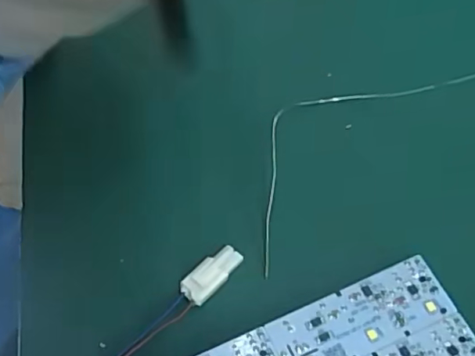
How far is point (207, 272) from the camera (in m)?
0.190
